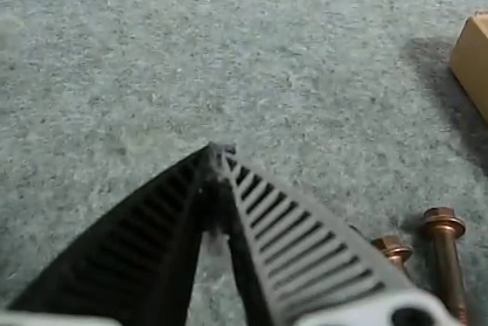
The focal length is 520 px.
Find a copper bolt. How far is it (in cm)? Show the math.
Location: (444, 226)
Edges: (443, 207), (447, 307)
Size in pixels = sqrt((447 - 443)^2 + (307 - 207)^2) = 100 px
Actual size: about 4.5 cm
Distance from the camera = focal length * actual size / size in pixels = 520 * 4.5 / 100 = 23.4 cm
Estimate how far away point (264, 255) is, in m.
0.094
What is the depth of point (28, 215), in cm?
22.7
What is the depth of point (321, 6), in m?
0.389
